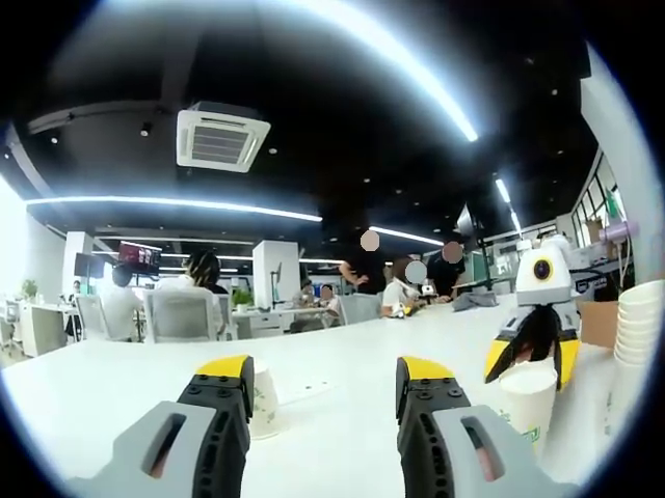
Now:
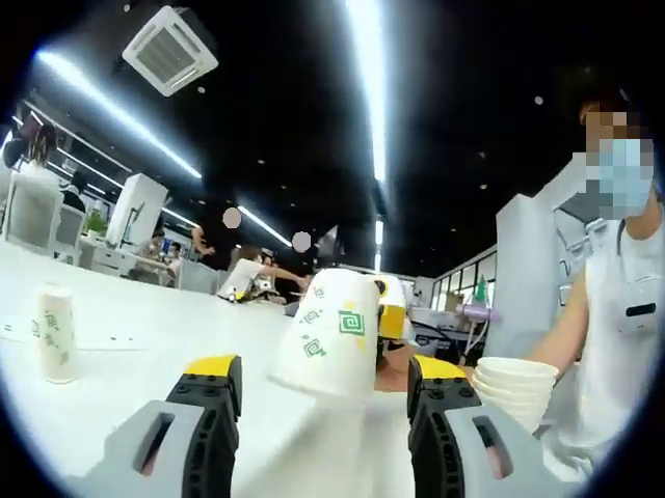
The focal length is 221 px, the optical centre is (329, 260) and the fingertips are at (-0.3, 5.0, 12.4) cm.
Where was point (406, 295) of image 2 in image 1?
[565, 256]
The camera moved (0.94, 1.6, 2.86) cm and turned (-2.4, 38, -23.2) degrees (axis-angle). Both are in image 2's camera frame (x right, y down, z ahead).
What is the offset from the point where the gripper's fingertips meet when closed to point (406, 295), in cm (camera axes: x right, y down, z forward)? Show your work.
Match in image 1: (565, 256)
Lens distortion: too large to triangulate
Depth by eye ≈ 29.6 cm
Right of the camera ≈ 11.0 cm
Down from the camera ≈ 4.9 cm
Offset = (right, down, depth) - fingertips = (11.0, 4.9, 29.6) - (-0.3, 5.0, 12.4) = (11.3, -0.1, 17.2) cm
Between the fingers? no
